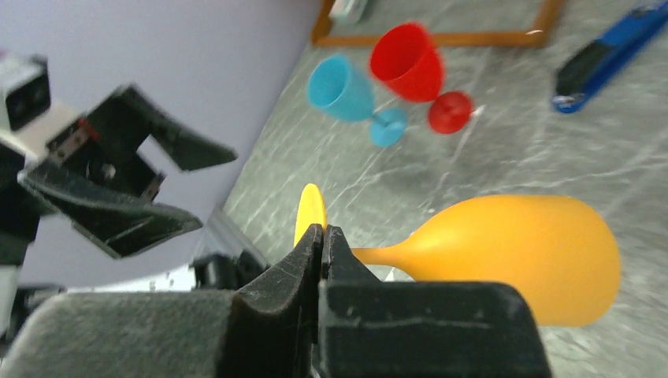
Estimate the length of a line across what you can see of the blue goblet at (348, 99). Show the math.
Physical size: about 18.4 cm
Edge pixels: (316, 68), (394, 143)
Size in pixels = sqrt((394 - 316)^2 + (143 - 68)^2) = 108 px
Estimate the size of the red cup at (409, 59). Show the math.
Physical size: about 10.3 cm
Edge pixels: (381, 37), (442, 86)
Size in pixels = sqrt((442 - 381)^2 + (86 - 37)^2) = 78 px
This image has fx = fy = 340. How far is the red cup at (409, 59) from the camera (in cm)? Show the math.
Depth = focal length * physical size / size in pixels = 340 * 10.3 / 78 = 44.9 cm
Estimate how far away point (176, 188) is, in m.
0.800
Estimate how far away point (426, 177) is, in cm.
53.7
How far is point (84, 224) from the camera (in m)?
0.269
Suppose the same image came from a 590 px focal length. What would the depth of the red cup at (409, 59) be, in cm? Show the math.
Depth = focal length * physical size / size in pixels = 590 * 10.3 / 78 = 77.9 cm
